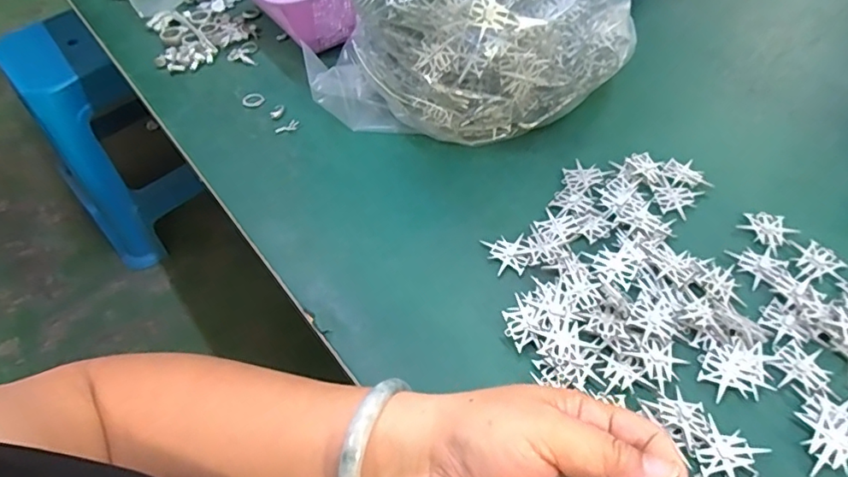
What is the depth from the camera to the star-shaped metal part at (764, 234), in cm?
38.7
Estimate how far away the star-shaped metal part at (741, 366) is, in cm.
31.7
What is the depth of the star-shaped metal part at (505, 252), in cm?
38.6
